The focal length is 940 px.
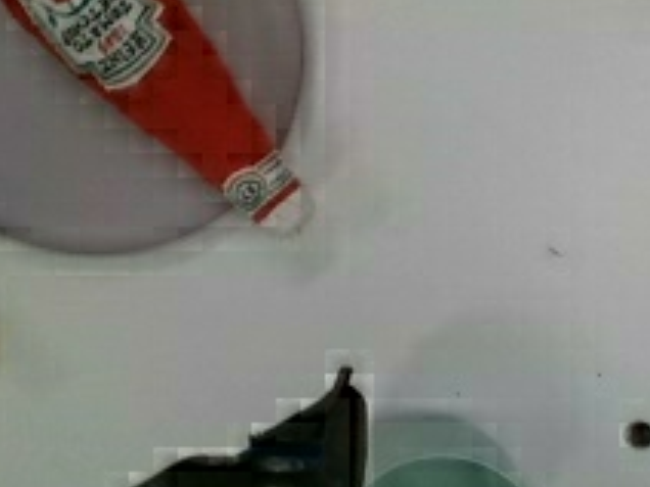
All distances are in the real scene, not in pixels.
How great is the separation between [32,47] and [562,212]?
1.016 feet

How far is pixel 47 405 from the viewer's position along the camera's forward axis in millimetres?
560

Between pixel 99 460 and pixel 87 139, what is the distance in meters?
0.18

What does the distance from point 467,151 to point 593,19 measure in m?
0.11

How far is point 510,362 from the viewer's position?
0.54 meters

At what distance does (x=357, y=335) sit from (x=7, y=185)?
21.1 cm

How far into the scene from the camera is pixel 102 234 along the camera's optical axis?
1.798 ft

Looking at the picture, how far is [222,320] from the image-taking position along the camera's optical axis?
55.3cm

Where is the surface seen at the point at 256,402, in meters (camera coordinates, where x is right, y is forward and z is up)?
(-0.039, 0.548, -0.092)

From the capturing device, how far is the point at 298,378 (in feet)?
1.79

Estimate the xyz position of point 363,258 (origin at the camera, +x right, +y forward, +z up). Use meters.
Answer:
(0.022, 0.550, -0.009)

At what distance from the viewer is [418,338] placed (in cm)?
54.4

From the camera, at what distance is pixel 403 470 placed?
532 mm

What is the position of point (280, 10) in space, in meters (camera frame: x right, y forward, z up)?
(-0.025, 0.530, 0.130)

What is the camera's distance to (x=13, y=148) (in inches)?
21.12

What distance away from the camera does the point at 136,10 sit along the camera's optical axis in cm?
48.3

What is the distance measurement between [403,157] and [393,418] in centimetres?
15.1

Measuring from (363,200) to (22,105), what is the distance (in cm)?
19.4
